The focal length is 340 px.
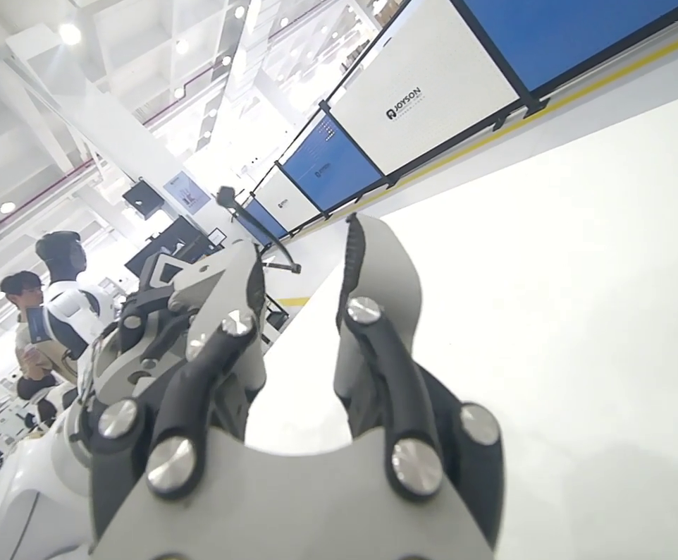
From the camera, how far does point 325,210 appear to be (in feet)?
13.762

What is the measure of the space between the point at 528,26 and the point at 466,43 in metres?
0.344

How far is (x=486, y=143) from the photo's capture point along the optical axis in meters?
2.312

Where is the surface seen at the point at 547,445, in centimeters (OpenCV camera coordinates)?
(11.8, 9.2, 20.6)

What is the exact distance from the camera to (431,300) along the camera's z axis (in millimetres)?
377

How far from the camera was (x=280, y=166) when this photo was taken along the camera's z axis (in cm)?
394.5

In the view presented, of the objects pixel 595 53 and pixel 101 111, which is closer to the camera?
pixel 595 53

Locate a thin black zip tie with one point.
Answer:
[227,197]

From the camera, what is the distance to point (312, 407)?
0.389 m

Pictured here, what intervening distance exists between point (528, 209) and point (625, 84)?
1.978 meters

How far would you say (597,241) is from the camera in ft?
0.919

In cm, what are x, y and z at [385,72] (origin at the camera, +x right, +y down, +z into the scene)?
(38.5, -167.8, 242.6)

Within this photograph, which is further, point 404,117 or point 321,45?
point 321,45

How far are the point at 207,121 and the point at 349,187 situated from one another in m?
4.929

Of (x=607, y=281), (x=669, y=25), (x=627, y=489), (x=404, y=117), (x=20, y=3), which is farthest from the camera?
(x=20, y=3)

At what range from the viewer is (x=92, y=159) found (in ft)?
20.406

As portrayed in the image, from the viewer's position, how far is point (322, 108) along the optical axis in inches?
118.52

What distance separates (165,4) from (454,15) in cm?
608.8
